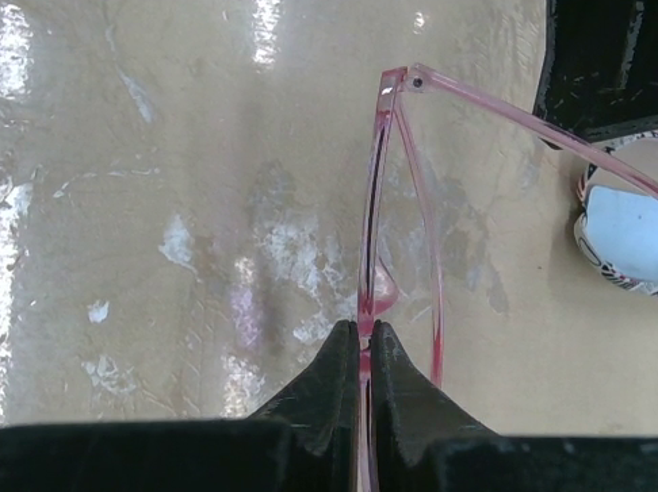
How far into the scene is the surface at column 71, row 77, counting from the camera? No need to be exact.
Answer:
~25 cm
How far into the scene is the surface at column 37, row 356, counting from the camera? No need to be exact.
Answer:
~25 cm
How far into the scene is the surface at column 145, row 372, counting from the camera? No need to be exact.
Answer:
~26 cm
